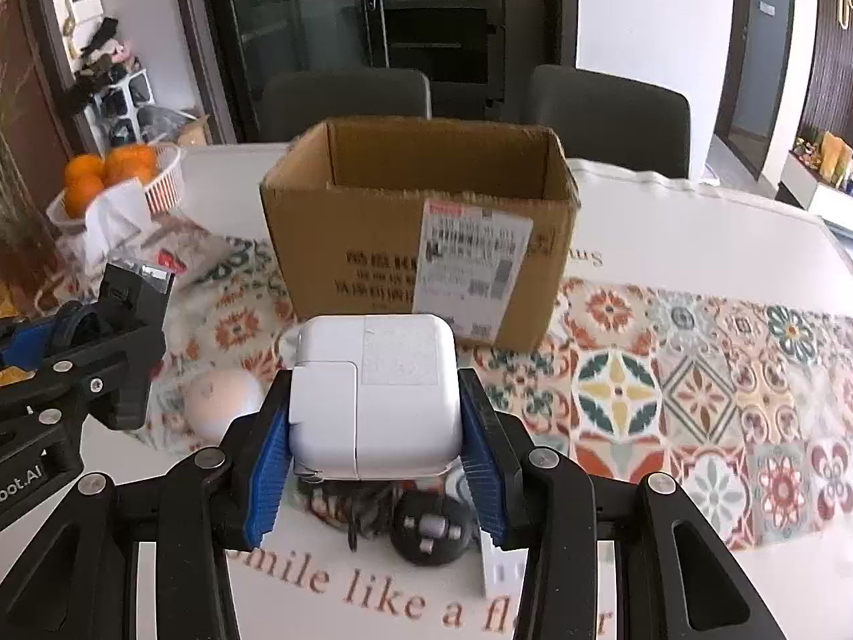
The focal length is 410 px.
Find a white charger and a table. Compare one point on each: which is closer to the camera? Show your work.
White charger: at (378, 396), depth ≈ 9.9 cm
Table: at (703, 229), depth ≈ 45.7 cm
Compare the depths: 9.9 < 45.7
Closer: white charger
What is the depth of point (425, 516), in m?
0.230
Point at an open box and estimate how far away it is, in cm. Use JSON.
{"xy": [423, 222], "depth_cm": 28.2}
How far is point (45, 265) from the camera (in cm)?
47.5
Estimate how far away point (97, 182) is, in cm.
50.0
